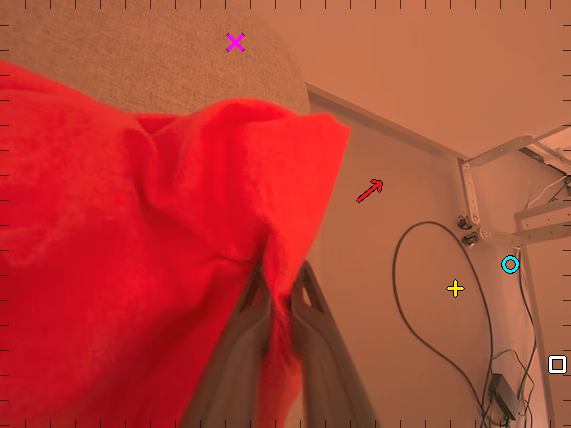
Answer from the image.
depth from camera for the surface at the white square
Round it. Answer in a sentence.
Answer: The range from the camera to the surface at the white square is 0.72 metres.
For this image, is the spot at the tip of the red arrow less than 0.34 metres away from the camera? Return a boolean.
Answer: False
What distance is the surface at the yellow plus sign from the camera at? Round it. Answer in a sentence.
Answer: Looking through the camera, the surface at the yellow plus sign is about 0.79 metres away.
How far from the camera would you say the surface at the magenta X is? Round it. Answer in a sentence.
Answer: The range from the camera to the surface at the magenta X is 0.29 metres.
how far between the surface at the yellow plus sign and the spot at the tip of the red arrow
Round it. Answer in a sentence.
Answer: As the crow flies, the surface at the yellow plus sign to the spot at the tip of the red arrow is 0.34 metres.
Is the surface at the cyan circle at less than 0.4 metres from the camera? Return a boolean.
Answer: False
